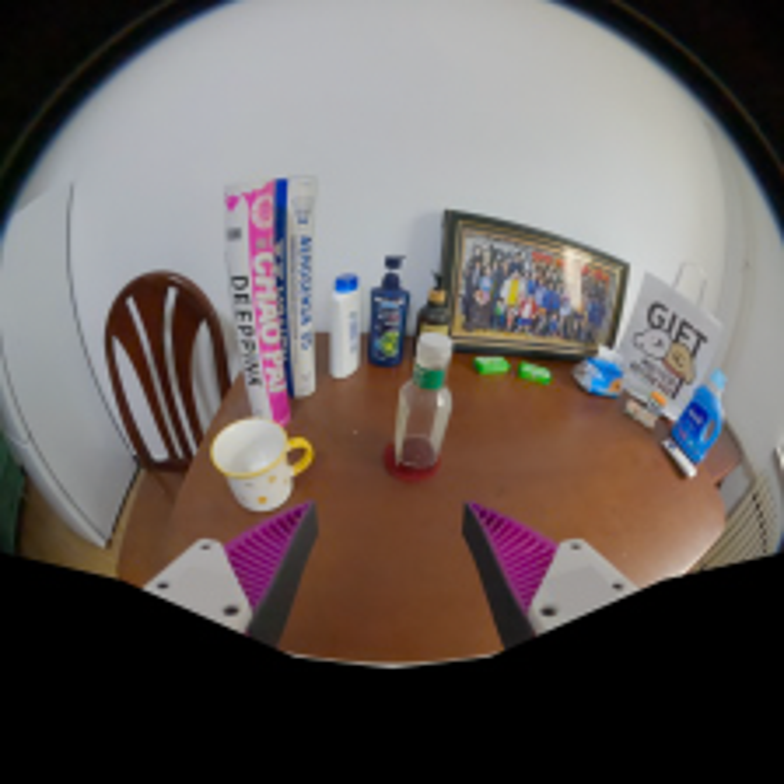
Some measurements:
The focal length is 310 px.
(1) Before the grasp: does the bottle at pixel 425,400 fit within a 0.034 m grip aperture? Reply YES or NO.
Solution: NO
(2) Give me the range from the camera to the cup at pixel 250,453. (in metres)
Solution: The distance from the camera to the cup at pixel 250,453 is 0.388 m.
